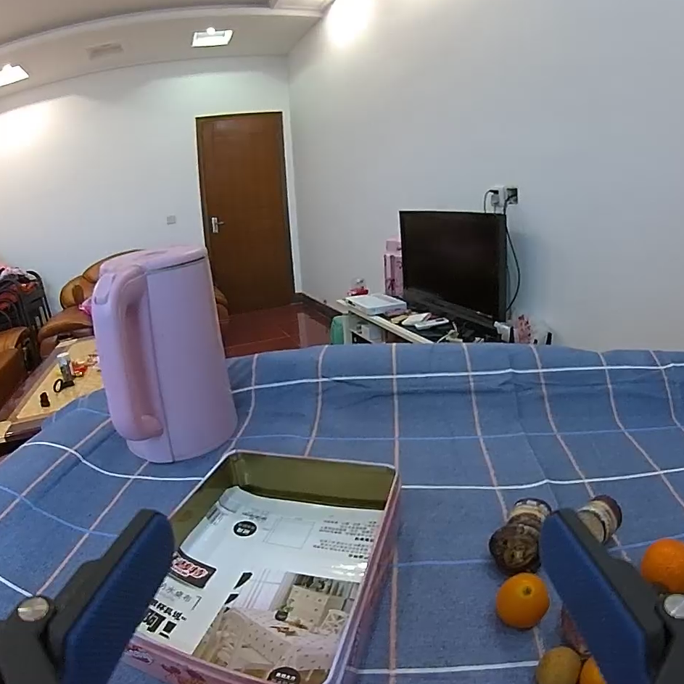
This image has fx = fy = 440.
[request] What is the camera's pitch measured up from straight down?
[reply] Roughly 73 deg
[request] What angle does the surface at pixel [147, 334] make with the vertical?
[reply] Roughly 1 deg
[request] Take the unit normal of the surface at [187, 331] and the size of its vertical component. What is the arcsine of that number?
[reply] Roughly 2 deg
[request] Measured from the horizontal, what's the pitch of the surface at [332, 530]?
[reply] Roughly 2 deg
